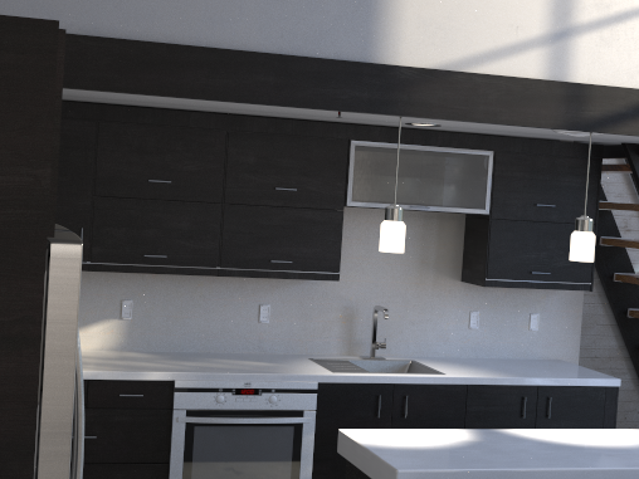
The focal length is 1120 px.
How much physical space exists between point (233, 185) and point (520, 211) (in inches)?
70.2

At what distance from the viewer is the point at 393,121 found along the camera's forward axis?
603 cm

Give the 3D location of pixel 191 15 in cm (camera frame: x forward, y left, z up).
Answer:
(408, 47, 82)

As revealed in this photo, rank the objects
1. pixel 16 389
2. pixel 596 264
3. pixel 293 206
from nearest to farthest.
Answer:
pixel 16 389 < pixel 293 206 < pixel 596 264

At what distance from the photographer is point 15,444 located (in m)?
2.11

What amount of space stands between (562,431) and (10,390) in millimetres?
3058

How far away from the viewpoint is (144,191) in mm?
6064

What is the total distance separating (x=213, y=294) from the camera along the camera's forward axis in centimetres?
656

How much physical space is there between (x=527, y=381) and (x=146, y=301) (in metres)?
2.25

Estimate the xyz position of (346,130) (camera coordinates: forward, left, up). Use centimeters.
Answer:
(639, -15, 63)

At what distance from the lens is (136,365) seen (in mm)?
5972

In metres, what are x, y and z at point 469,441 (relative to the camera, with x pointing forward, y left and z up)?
(4.34, -0.58, -0.78)

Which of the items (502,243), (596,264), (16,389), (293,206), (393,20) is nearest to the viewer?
(16,389)

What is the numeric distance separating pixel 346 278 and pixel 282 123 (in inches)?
43.4

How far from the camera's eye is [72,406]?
2149mm

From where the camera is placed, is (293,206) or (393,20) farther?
(293,206)

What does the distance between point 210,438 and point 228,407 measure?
0.60ft

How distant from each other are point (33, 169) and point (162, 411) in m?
3.90

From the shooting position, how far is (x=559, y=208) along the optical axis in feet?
22.5

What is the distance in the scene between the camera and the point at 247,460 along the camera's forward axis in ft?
19.6

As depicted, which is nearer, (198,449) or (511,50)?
(511,50)

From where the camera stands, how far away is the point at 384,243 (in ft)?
14.6

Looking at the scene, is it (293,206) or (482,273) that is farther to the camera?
(482,273)
